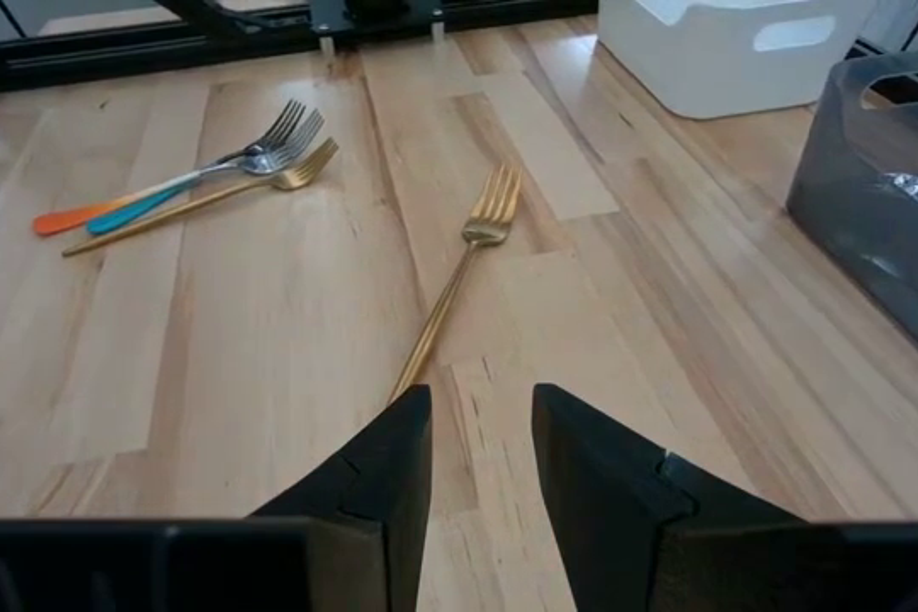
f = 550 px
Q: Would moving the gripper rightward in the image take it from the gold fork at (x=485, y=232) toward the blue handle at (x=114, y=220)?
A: No.
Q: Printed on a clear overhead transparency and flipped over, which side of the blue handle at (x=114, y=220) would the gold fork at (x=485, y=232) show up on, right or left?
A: Left.
